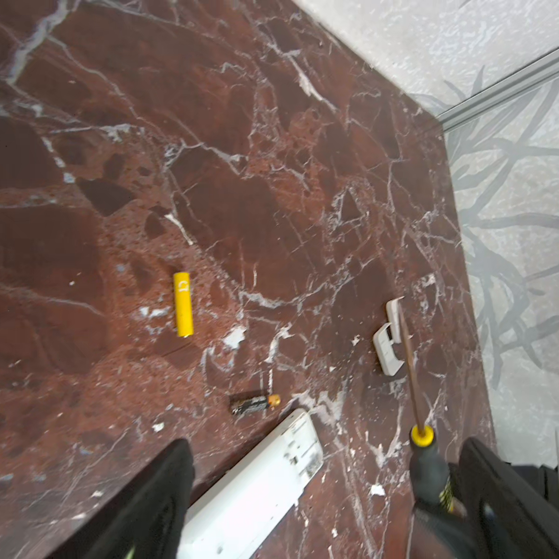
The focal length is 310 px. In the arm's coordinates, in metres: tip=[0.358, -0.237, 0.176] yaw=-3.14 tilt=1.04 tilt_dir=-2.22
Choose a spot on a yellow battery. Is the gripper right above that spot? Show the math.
Yellow battery: at (180, 278)
Spot straight below the gripper: (138, 417)
Gap right in the image ≈ 0.011 m
Gap up in the image ≈ 0.087 m
Image right, in the arm's axes = (cos(yaw), sin(yaw)) = (cos(-3.14), sin(-3.14)) = (-1.000, -0.002)
Image up, in the arm's axes = (-sin(yaw), cos(yaw)) = (0.002, -1.000)
Move = gap right × image right + gap up × image up = 0.011 × (-1.000, -0.002) + 0.087 × (0.002, -1.000) = (-0.011, -0.087) m
Goal = tip + move = (0.358, -0.237) + (-0.011, -0.087) = (0.347, -0.324) m
Distance to move = √((-0.011)² + (-0.087)²) = 0.088 m
Lined up (within 0.02 m)? 0.088 ≥ 0.02, so no
